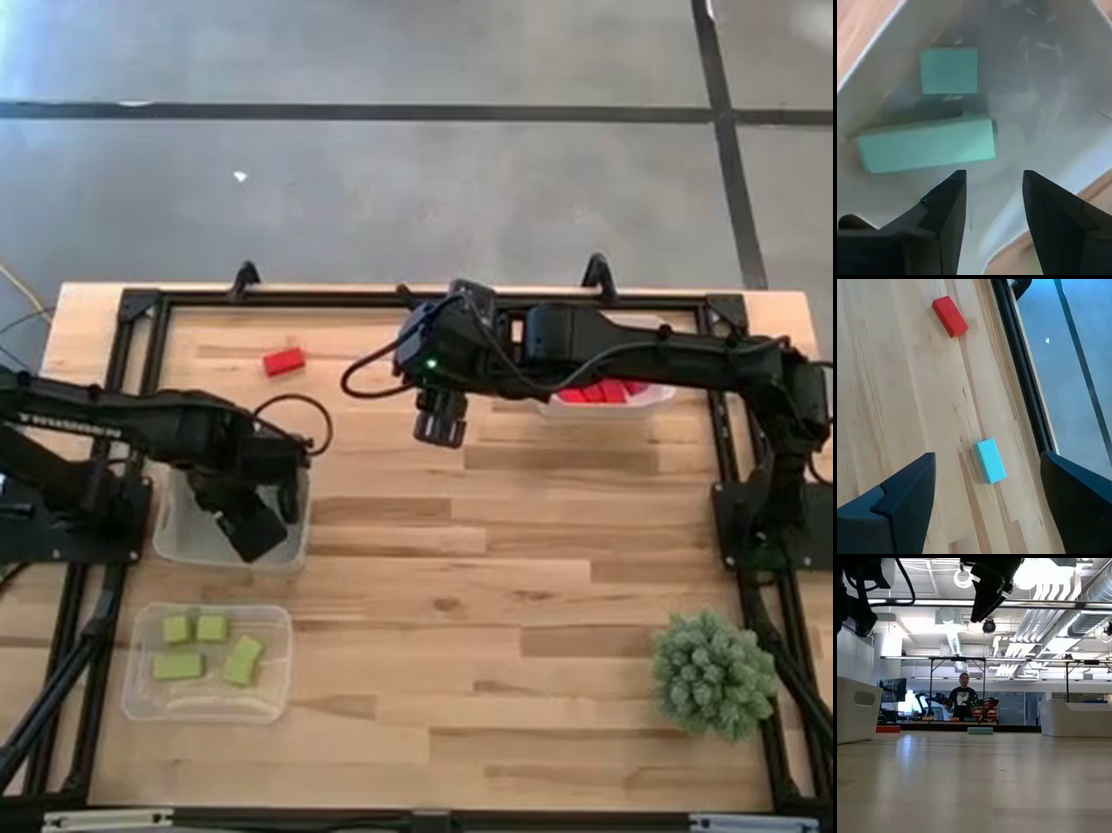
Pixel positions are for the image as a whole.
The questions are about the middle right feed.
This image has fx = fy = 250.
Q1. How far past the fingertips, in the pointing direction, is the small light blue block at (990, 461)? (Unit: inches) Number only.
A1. 8.7

